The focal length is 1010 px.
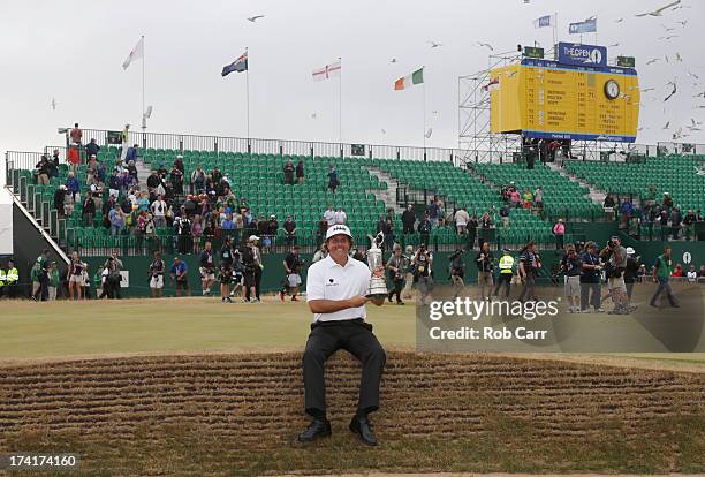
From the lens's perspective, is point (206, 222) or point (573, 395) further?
point (206, 222)

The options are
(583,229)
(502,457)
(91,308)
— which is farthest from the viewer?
(583,229)

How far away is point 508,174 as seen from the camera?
48094 mm

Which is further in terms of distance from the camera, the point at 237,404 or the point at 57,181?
the point at 57,181

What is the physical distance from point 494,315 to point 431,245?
24.0 meters

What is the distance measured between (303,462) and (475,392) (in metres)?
2.37

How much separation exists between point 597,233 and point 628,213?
1719 mm

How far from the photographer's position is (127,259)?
31172 mm

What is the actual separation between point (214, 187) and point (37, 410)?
973 inches

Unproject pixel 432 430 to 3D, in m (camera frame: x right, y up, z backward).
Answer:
(0.92, -2.21, -11.65)

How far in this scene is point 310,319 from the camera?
18469 mm

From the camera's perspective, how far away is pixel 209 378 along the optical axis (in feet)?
39.4

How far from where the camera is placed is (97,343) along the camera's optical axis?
47.0ft

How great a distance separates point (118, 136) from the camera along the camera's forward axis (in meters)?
40.5

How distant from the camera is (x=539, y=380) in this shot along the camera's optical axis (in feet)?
40.2

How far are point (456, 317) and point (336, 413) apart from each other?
2093mm

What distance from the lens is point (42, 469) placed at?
35.1ft

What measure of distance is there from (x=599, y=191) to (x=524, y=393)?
124 ft

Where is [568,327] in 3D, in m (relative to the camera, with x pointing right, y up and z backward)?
(2.90, -1.20, -13.57)

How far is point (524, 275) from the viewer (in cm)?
1970

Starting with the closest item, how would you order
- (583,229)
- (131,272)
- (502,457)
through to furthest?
1. (502,457)
2. (131,272)
3. (583,229)

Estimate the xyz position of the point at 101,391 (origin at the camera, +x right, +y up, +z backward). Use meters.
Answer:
(-2.91, -1.77, -11.75)

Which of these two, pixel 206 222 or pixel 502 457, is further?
pixel 206 222
